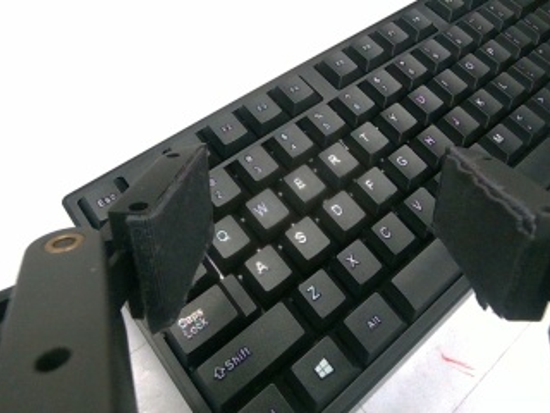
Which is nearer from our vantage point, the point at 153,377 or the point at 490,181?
the point at 490,181

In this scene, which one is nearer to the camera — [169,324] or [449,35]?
[169,324]

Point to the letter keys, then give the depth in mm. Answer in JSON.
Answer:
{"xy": [303, 184], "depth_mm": 151}

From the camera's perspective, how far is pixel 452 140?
16.7cm

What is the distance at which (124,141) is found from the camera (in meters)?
0.184

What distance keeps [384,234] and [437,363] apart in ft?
0.178

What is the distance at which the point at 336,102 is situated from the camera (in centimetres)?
17.3

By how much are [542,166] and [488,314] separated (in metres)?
0.072

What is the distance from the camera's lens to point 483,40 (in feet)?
0.638

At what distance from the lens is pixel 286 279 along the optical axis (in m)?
0.135

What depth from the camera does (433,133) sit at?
16.5 cm

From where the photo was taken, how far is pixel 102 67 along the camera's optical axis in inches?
8.09

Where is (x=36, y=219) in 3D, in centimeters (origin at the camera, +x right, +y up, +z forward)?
(-10.1, -0.5, 16.5)

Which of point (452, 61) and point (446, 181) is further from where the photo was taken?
point (452, 61)

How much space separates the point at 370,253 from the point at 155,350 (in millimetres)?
83

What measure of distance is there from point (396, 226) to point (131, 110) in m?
0.141

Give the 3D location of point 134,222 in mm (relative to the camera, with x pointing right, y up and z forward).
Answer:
(-27, -3, 74)

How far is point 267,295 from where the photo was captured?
13.3 centimetres
